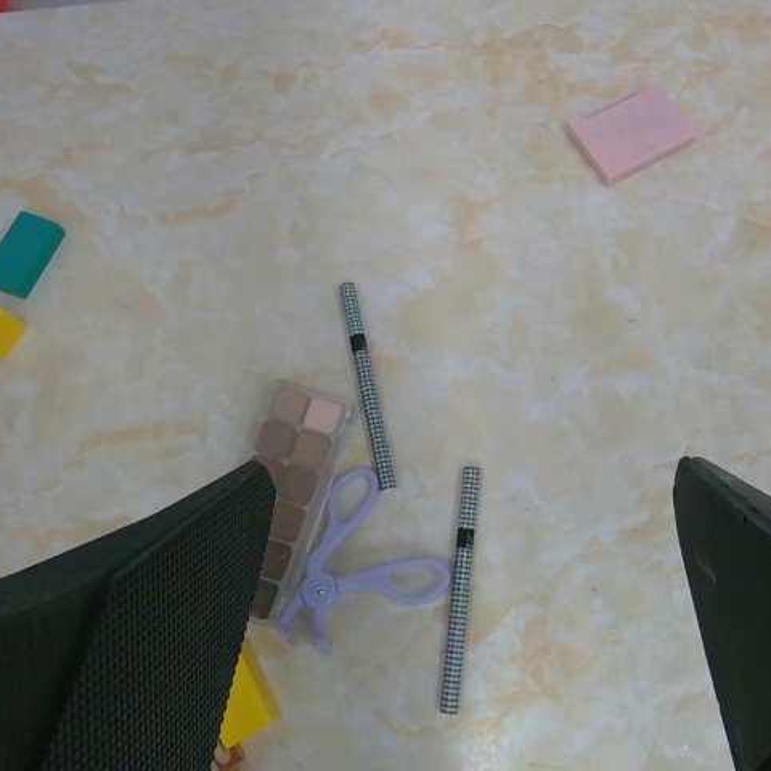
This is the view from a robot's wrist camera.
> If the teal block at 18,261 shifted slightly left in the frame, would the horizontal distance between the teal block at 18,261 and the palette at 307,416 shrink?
no
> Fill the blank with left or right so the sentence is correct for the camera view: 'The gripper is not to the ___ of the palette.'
left
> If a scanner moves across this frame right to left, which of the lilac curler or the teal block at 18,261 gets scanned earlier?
the lilac curler
